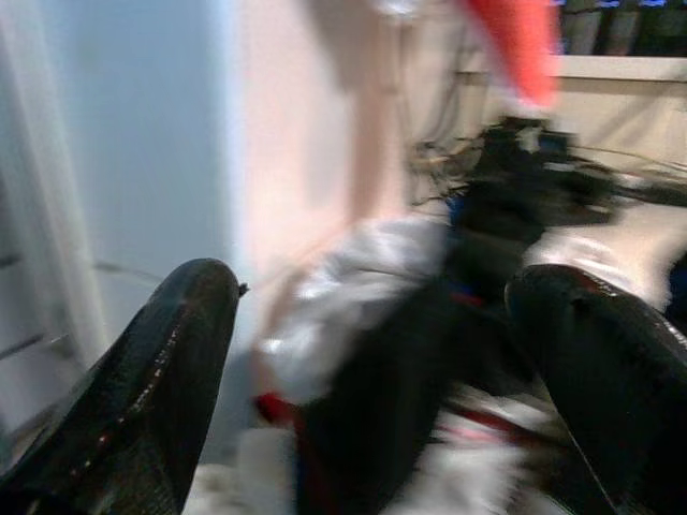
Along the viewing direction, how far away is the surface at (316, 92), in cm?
The depth is 32.1 cm.

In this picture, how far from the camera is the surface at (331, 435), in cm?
16.8 cm from the camera.

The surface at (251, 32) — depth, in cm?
The camera is 23.9 cm from the surface at (251, 32).

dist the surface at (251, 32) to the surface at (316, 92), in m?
It comes to 0.088 m.

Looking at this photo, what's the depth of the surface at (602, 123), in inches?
30.6 in.

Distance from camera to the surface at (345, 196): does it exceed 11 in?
yes

